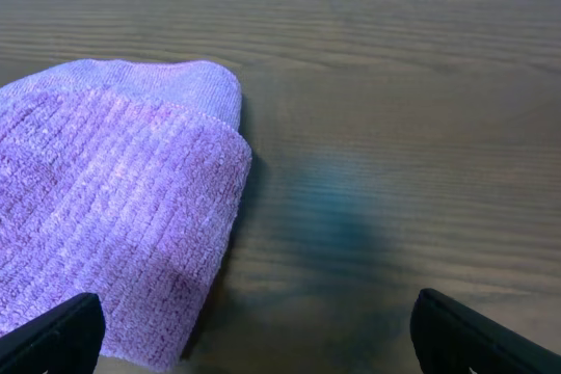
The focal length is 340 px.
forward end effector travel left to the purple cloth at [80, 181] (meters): 0.074
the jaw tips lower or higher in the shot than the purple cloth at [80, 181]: lower
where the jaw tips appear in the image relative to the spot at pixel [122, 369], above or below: above
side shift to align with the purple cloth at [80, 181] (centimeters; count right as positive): -8.1
